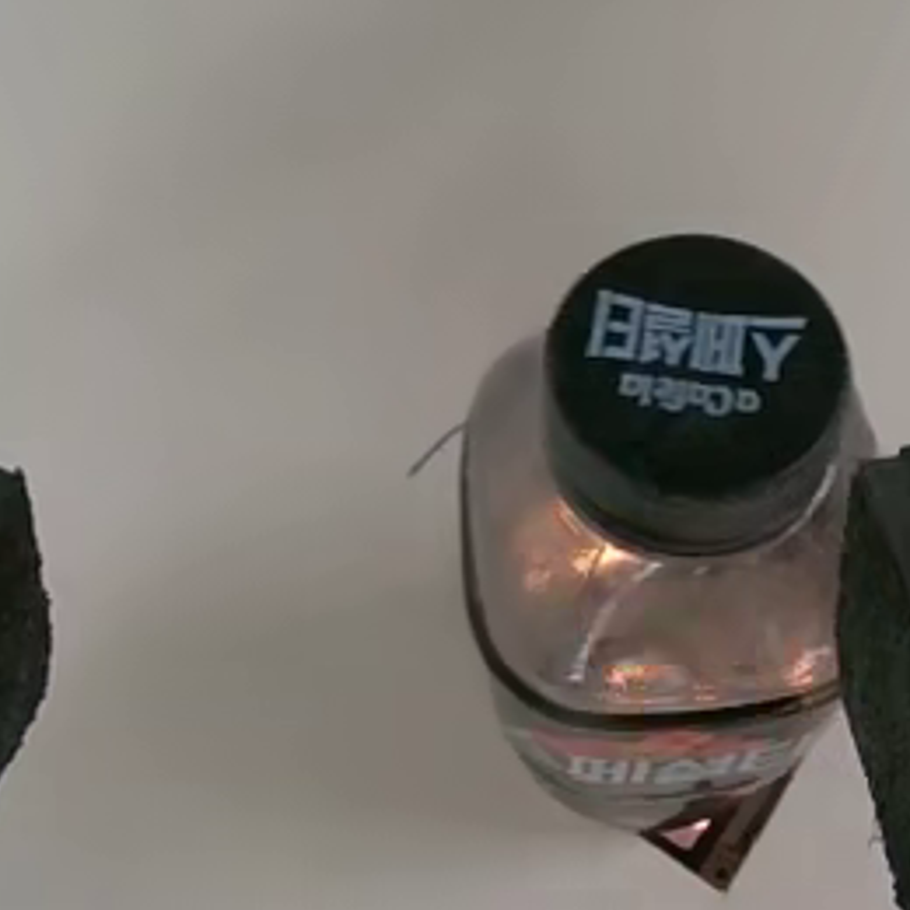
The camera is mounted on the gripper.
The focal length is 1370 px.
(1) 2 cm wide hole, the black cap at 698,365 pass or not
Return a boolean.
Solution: false
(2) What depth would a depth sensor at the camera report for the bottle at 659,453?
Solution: roughly 16.6 cm
